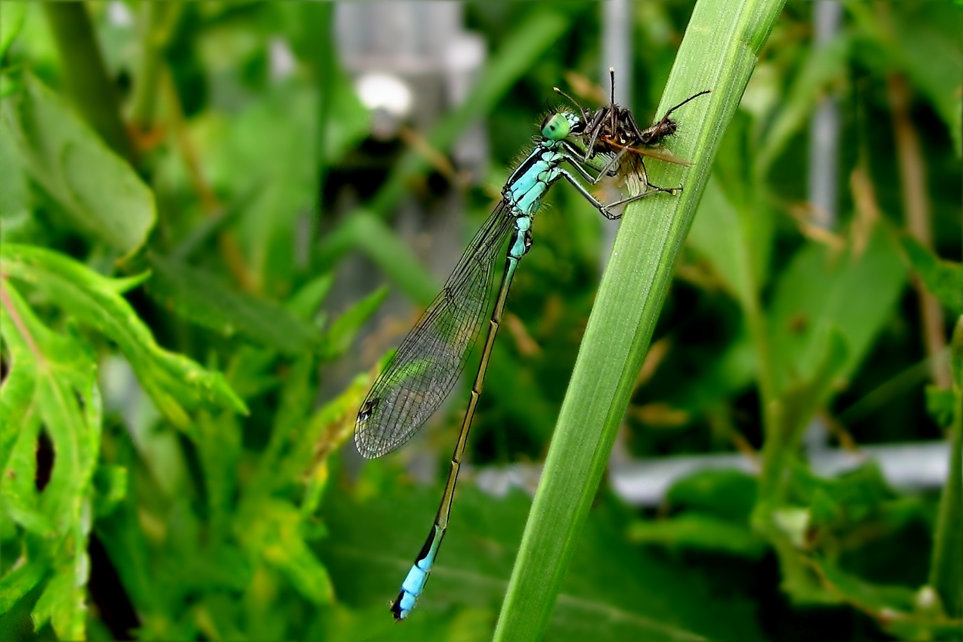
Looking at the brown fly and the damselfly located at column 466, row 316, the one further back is the damselfly.
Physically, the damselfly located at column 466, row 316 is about 3 cm in length.
